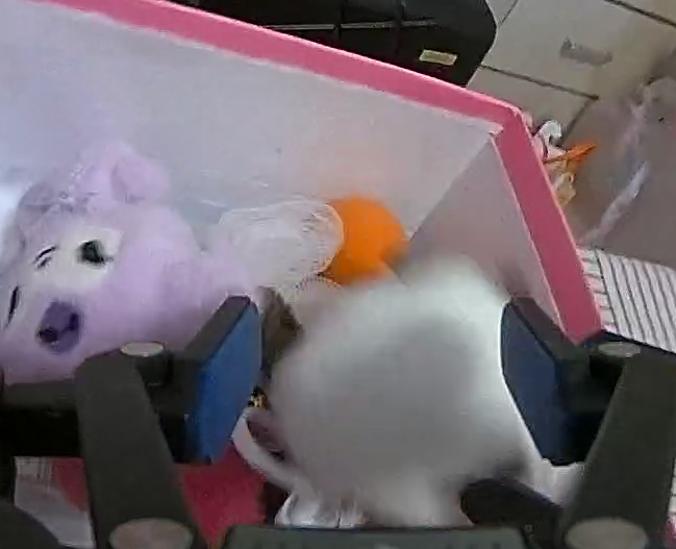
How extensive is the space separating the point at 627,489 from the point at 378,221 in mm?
237

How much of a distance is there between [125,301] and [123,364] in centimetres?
10.1

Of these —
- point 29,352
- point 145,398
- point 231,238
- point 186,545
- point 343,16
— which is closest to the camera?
point 186,545

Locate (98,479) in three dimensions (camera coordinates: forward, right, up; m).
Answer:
(0.076, -0.024, -0.022)

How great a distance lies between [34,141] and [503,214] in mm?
176

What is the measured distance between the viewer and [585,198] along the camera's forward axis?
4.228ft

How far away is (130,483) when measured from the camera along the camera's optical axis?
75 mm

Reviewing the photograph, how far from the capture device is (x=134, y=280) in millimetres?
204

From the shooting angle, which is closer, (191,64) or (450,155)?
(191,64)

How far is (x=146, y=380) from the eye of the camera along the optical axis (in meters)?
0.114

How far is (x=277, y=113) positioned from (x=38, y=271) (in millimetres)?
105

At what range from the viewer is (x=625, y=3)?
3.660 feet

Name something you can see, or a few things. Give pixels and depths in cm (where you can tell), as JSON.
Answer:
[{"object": "purple plush", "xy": [119, 261], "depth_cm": 20.7}, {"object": "pink box", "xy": [213, 27], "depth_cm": 24.0}, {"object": "blurred white plush", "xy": [409, 385]}]

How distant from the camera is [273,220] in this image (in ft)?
0.867

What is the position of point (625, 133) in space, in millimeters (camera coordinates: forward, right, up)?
(1217, 479, 224)

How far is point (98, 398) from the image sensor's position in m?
0.094

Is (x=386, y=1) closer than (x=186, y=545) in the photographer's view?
No

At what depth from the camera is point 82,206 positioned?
0.225 m
